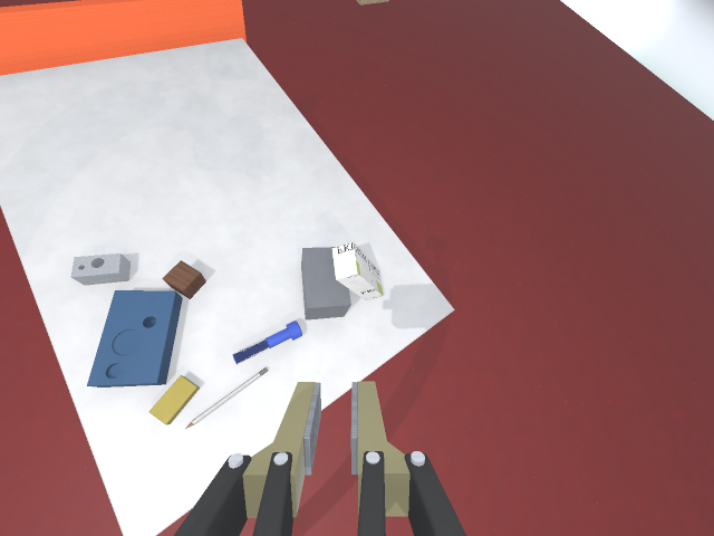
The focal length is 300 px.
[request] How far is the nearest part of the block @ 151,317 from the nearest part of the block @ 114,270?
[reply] roughly 1.2 in
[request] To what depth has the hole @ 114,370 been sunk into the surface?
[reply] roughly 0.3 in
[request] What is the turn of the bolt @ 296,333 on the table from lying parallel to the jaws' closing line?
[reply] roughly 29°
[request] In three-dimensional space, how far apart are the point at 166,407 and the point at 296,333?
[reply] roughly 8.4 in
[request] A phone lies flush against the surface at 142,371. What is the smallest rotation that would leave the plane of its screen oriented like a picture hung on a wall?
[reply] roughly 90°
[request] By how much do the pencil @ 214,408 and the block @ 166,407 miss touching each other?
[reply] roughly 0.9 in
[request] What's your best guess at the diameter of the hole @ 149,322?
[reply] roughly 0.7 in
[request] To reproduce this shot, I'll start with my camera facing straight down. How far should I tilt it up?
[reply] roughly 28°
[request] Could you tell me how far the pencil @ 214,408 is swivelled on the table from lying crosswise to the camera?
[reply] roughly 39°
